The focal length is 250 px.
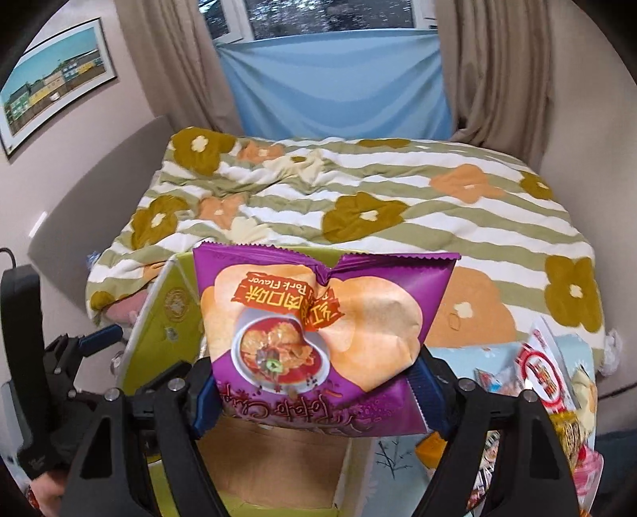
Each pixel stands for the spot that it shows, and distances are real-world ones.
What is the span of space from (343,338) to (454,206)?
742 mm

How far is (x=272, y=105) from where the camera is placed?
115.9cm

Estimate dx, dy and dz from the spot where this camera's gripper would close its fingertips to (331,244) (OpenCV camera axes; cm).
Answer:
(3.1, -10.8, 52.4)

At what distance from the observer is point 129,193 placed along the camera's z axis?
34.39 inches

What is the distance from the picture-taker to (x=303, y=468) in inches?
8.36

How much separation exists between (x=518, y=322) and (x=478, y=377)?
336mm

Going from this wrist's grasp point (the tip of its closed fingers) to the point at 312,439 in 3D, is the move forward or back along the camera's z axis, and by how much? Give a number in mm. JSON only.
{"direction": "forward", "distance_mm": 106}

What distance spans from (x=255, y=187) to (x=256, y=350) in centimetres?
92.2

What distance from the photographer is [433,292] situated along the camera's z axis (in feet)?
0.282

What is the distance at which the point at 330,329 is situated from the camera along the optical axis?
8.9 cm

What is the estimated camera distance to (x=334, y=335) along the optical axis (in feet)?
0.287

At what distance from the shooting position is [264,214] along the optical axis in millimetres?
803

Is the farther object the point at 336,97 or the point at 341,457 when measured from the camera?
the point at 336,97

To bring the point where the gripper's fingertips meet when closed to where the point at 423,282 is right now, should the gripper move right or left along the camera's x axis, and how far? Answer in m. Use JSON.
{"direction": "right", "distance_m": 0.038}

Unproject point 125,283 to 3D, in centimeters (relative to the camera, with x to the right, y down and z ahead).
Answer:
(-61.5, 3.8, 59.9)

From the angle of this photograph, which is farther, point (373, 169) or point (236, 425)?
point (373, 169)

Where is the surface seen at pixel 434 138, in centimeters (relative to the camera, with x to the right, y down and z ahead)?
(67.8, -77.7, 116.2)

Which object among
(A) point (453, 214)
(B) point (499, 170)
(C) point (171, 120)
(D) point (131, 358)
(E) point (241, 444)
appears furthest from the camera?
(C) point (171, 120)

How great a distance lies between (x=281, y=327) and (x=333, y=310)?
2.1 centimetres

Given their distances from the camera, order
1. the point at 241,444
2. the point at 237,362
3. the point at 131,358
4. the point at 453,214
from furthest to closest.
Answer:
the point at 453,214 > the point at 241,444 > the point at 131,358 > the point at 237,362

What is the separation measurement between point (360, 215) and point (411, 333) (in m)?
0.665

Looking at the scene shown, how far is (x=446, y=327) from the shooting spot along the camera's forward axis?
1.476 feet

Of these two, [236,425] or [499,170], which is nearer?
[236,425]

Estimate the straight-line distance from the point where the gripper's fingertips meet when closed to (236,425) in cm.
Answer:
22.7

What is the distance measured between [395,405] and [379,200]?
73.5 centimetres

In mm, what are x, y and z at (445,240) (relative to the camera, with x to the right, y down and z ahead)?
(347, -86, 603)

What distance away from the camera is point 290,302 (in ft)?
0.297
